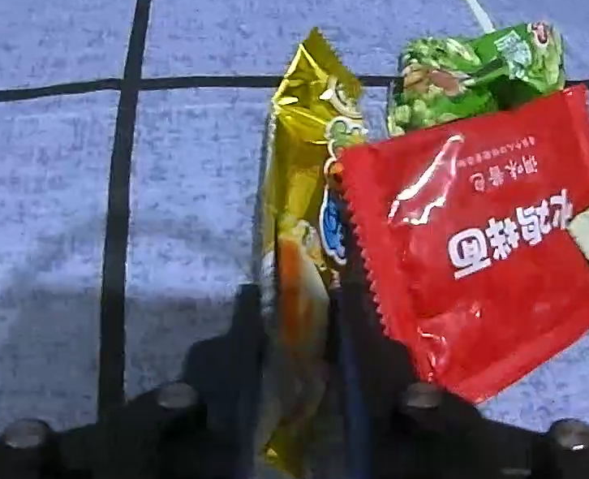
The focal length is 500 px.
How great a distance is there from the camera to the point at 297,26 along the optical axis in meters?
0.20

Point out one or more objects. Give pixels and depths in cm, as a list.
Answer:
- long gold foil snack wrapper [303,196]: 12.7 cm

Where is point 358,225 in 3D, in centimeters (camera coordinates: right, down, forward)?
(1.5, -0.3, 11.9)

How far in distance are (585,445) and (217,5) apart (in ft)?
0.70

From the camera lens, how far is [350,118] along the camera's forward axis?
0.15 meters

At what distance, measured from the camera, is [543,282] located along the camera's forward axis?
129 millimetres

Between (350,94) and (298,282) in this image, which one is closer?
(298,282)

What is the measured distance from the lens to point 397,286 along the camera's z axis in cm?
12.0

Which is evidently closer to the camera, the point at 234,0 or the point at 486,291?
the point at 486,291

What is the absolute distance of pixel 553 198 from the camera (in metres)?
0.13

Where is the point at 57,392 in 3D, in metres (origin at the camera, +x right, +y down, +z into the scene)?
(-0.059, 0.041, 0.113)

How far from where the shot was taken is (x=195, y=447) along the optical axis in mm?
75

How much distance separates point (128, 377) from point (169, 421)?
0.05 meters

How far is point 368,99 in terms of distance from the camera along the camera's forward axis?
0.591ft

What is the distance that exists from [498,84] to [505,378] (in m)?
0.10

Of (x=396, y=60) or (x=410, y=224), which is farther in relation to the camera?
(x=396, y=60)

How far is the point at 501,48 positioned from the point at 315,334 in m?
0.13

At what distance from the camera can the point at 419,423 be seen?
76 millimetres
